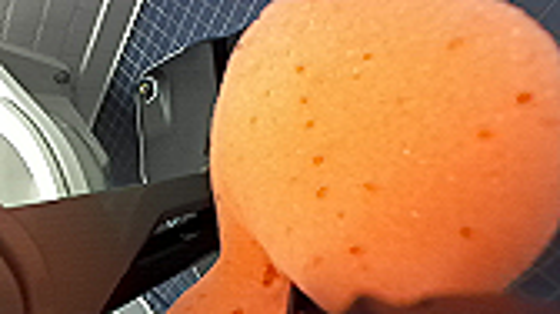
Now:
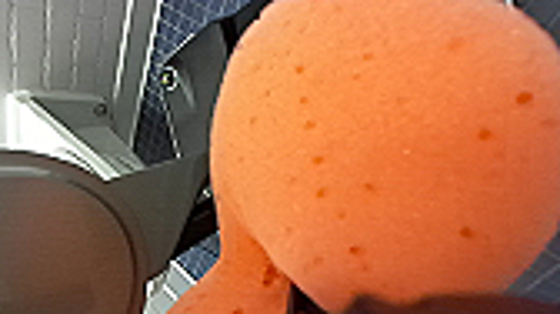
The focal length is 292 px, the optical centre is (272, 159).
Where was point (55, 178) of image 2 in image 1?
out of view
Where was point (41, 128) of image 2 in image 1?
out of view
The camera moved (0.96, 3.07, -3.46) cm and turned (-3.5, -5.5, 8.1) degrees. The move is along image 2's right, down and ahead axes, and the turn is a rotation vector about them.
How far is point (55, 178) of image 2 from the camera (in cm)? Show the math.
In image 1: out of view, so can't triangulate
Depth ≈ 14.9 cm
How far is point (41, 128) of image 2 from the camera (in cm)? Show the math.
In image 1: out of view, so can't triangulate
Depth ≈ 84.0 cm
